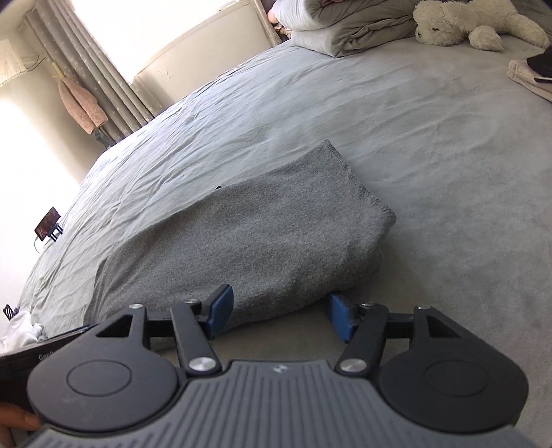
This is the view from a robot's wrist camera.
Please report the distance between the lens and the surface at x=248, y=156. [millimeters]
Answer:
~343 millimeters
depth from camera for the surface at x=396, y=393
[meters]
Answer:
~0.044 meters
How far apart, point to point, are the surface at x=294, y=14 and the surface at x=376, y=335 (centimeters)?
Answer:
~81.9 centimeters
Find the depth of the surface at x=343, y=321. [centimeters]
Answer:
~9.6 centimeters
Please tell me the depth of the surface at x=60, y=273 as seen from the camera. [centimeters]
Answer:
~47.7 centimeters
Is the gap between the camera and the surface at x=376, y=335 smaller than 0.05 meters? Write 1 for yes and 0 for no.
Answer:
0
